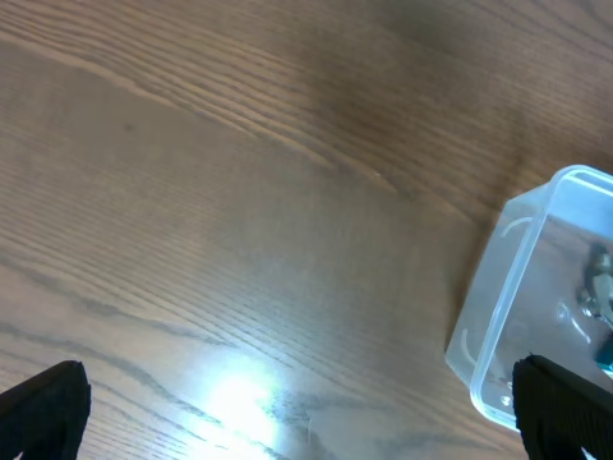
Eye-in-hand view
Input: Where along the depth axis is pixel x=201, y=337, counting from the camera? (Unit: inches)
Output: That's 14.6 inches.
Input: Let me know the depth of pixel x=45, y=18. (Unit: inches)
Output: I'd estimate 15.4 inches.
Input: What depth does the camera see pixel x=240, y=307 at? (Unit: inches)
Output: 14.7 inches.
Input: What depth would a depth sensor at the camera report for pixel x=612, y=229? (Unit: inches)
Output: Around 14.2 inches.
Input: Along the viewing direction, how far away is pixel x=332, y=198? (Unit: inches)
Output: 14.9 inches, roughly.
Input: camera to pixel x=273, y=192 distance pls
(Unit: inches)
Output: It's roughly 14.9 inches from the lens.
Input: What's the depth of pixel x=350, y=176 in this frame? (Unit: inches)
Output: Around 14.9 inches.
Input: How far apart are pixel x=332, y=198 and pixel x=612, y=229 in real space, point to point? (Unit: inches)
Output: Just about 9.9 inches.
